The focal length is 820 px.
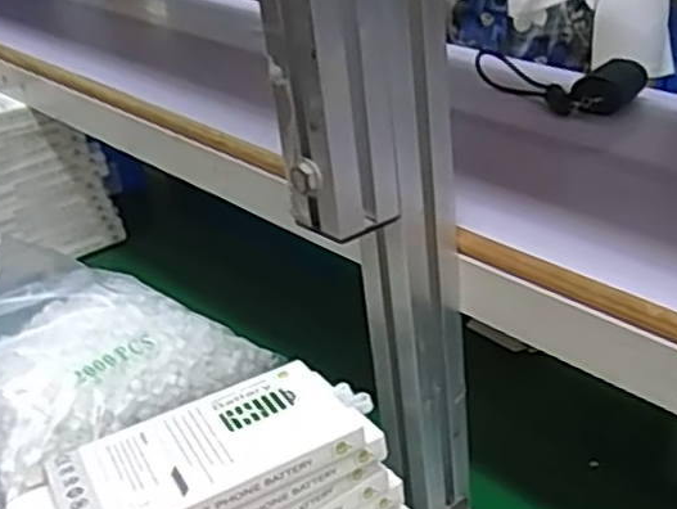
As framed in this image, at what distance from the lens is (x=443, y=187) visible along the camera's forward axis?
0.44 m

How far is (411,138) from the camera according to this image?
0.42 meters

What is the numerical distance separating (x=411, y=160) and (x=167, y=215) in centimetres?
76.9

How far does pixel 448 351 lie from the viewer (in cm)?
48.8

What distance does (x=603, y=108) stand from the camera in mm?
608

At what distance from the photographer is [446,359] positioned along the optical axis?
0.49m

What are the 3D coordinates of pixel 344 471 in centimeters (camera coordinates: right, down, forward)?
(0.3, 10.6, 40.0)

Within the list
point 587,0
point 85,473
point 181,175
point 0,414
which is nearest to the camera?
point 85,473

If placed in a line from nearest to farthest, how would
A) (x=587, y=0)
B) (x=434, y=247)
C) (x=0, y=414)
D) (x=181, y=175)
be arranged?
(x=434, y=247) < (x=0, y=414) < (x=181, y=175) < (x=587, y=0)

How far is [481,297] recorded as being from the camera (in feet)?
1.57

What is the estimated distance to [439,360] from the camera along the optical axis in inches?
18.95

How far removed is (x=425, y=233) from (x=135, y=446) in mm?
180

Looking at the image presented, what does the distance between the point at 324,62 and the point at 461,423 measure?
25.2 centimetres

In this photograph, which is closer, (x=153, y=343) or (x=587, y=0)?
(x=153, y=343)

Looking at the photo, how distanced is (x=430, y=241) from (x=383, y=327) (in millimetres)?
64

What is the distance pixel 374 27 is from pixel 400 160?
0.07 meters

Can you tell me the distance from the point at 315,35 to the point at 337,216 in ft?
0.28

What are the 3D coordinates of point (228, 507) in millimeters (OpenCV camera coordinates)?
(-49, 113, 373)

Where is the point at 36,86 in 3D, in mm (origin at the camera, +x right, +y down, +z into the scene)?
(-283, -157, 881)

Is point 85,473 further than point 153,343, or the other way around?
point 153,343

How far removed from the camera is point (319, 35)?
370 millimetres

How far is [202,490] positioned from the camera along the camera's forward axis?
0.37 meters
